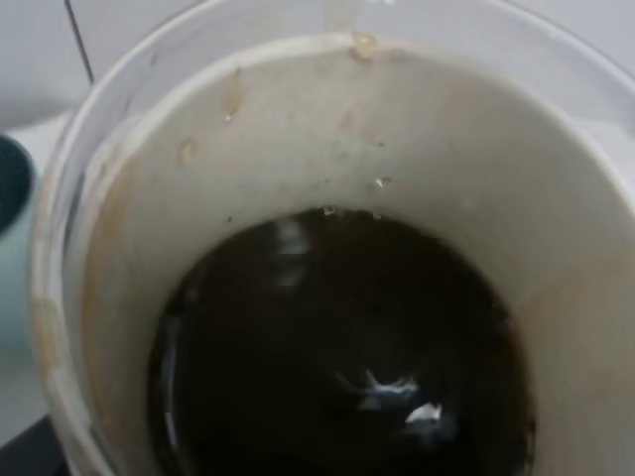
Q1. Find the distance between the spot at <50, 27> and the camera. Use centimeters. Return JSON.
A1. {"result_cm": 38.2}

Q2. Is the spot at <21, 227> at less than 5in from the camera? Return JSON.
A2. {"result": false}

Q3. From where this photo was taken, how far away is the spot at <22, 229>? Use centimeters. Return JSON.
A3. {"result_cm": 22.0}

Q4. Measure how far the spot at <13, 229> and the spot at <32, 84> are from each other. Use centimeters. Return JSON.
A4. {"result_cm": 20.7}

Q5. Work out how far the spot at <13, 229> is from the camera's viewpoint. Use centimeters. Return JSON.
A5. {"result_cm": 21.9}

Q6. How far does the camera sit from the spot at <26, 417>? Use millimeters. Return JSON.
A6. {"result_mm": 275}

